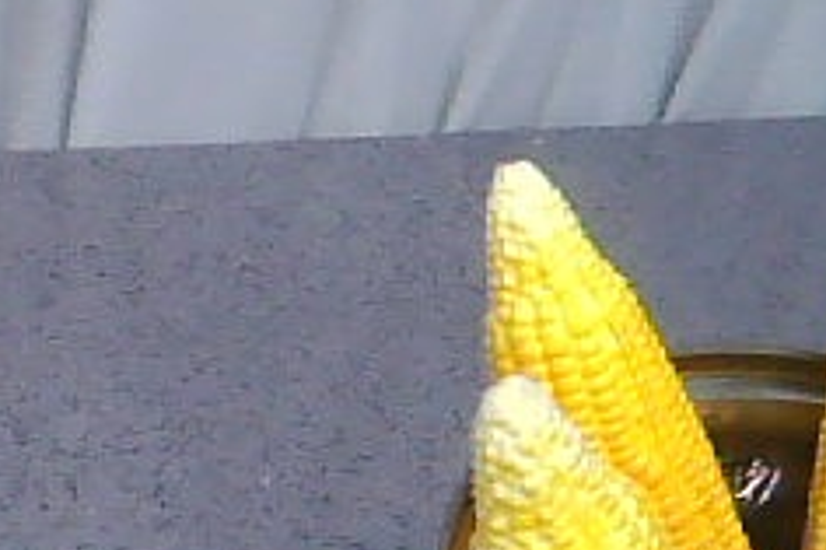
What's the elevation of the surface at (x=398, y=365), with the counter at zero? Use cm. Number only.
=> 0.0
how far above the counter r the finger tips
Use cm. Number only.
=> 30.8
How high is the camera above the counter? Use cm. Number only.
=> 40.0
